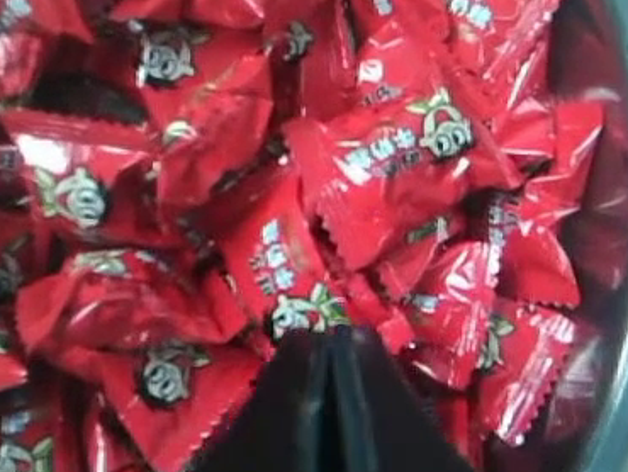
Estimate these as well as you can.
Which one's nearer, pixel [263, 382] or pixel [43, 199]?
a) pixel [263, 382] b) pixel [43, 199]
a)

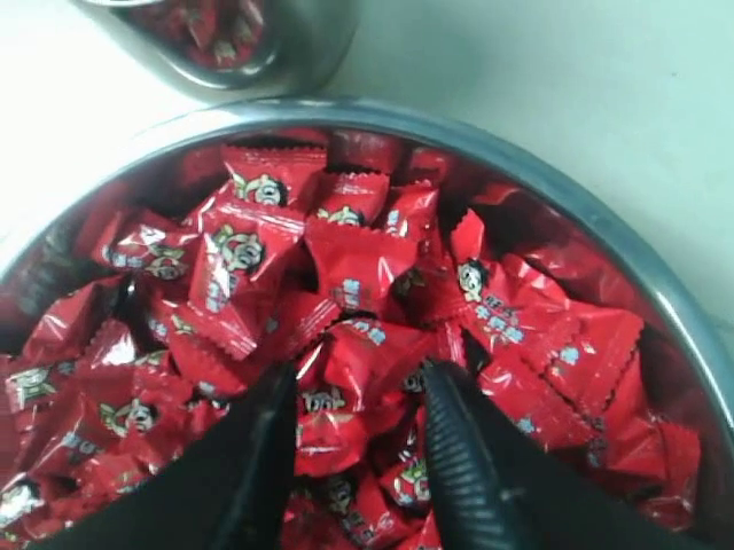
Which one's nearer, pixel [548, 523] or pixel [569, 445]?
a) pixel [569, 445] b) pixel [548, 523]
b)

